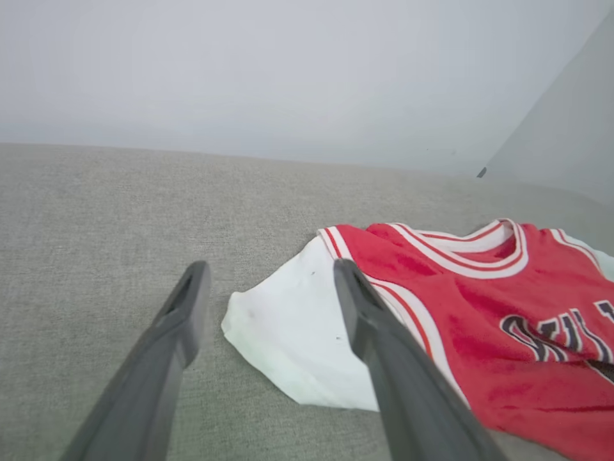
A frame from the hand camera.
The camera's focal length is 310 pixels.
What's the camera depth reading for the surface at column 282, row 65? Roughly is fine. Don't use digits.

Seventeen inches

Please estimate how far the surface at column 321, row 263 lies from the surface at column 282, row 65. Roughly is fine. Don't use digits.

Thirteen inches

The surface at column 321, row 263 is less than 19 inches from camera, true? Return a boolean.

True

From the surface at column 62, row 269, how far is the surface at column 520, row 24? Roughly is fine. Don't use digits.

Twenty-six inches

